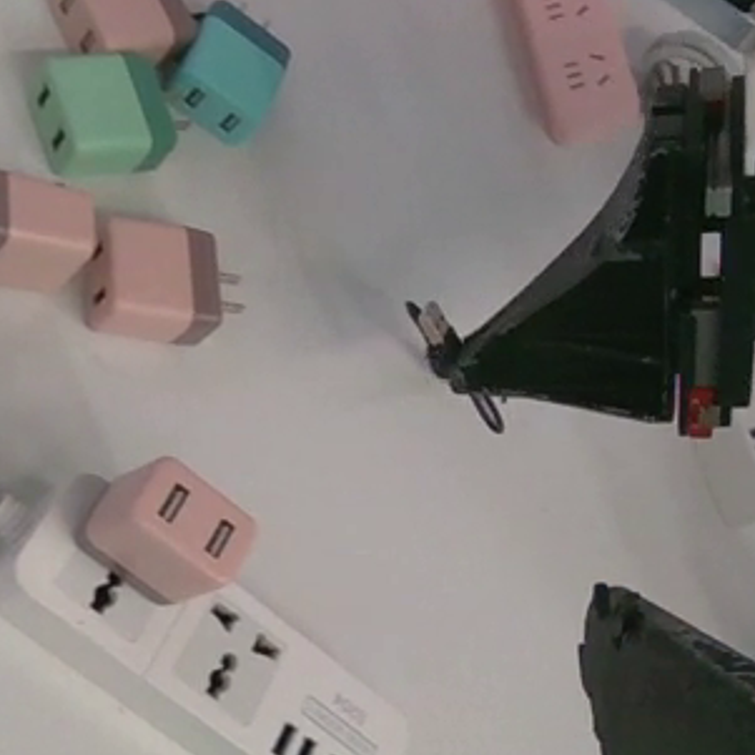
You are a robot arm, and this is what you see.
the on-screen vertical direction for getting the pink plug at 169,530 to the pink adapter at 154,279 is up
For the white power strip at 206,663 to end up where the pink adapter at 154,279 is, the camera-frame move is 0.9 inches to the left, 5.3 inches up and 1.3 inches forward.
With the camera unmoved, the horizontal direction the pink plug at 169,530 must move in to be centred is right.
